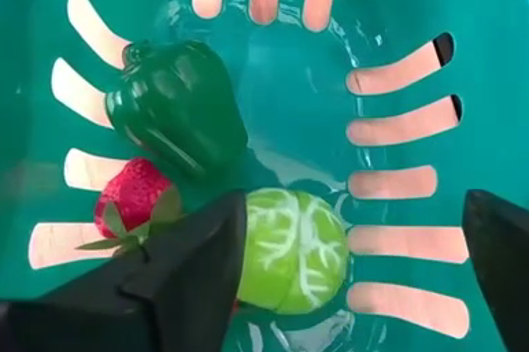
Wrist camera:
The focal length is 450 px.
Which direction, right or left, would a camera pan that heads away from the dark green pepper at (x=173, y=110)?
right
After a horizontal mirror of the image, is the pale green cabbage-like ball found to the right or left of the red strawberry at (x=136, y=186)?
left
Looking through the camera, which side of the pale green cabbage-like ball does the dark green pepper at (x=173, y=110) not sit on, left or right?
right
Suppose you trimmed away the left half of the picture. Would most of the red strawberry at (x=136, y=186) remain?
no
